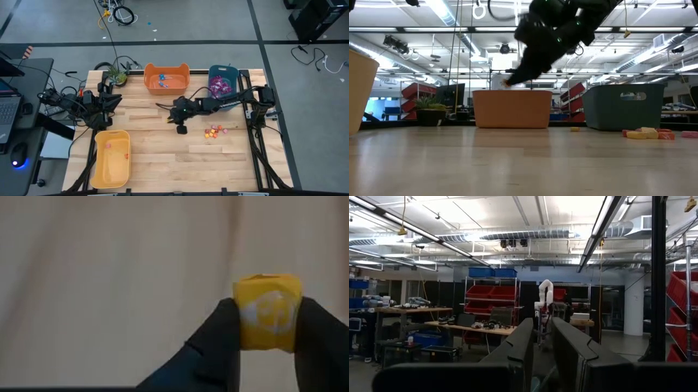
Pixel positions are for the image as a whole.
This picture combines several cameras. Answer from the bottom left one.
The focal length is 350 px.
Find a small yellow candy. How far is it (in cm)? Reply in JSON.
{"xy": [267, 313], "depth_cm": 9.7}
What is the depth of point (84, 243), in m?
0.242
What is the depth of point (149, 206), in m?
0.257
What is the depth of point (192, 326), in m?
0.210
